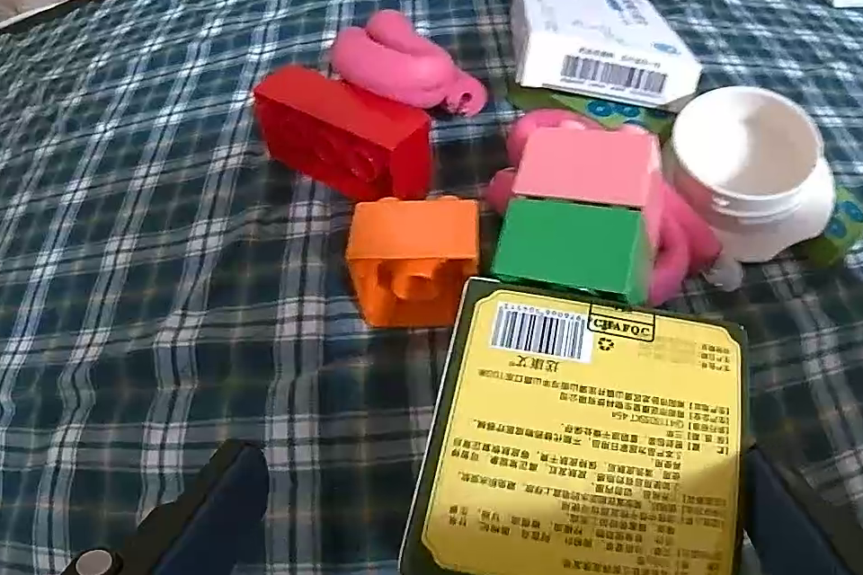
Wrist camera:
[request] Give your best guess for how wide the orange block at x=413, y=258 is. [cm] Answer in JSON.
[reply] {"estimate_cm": 3.2}
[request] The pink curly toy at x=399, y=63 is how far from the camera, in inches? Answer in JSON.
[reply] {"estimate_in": 6.3}
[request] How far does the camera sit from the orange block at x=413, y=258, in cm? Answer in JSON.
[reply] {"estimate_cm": 12.9}
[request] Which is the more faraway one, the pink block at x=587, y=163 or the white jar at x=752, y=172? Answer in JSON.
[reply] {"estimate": "white jar"}
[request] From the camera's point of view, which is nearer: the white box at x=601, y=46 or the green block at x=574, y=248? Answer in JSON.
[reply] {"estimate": "green block"}
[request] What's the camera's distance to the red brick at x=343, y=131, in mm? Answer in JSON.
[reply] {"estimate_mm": 155}
